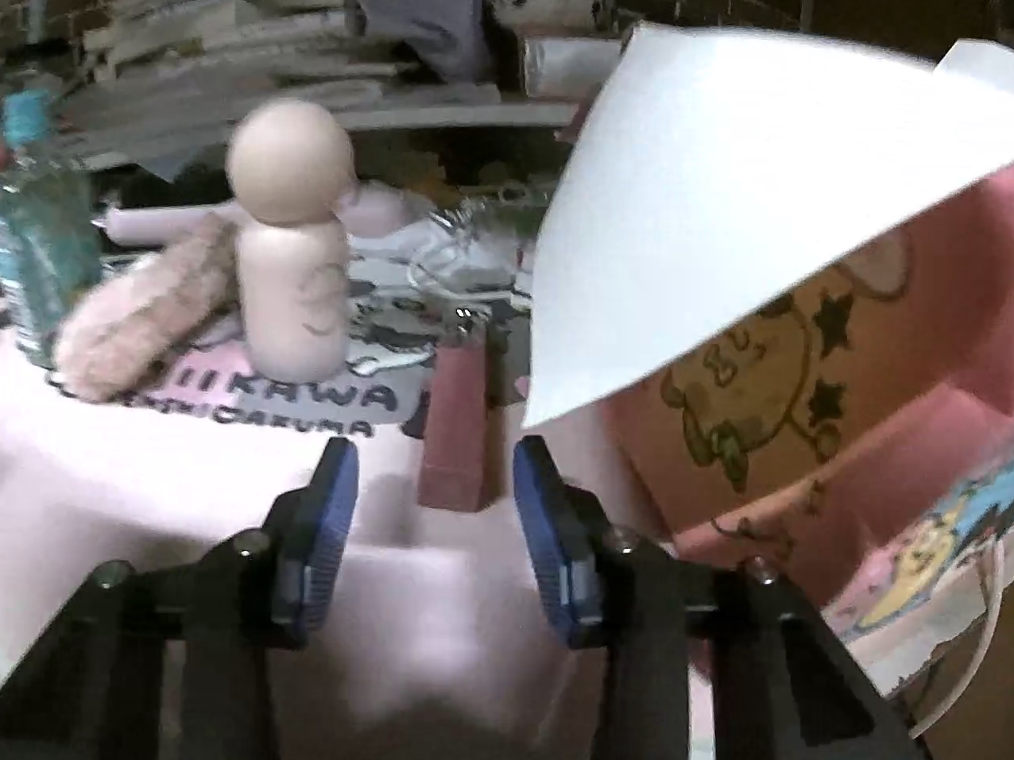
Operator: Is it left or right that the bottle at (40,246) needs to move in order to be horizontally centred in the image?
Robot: right
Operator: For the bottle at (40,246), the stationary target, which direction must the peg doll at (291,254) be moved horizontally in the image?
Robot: left
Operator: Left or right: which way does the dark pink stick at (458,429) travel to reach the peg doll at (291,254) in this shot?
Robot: left
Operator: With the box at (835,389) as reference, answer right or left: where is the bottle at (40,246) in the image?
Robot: left
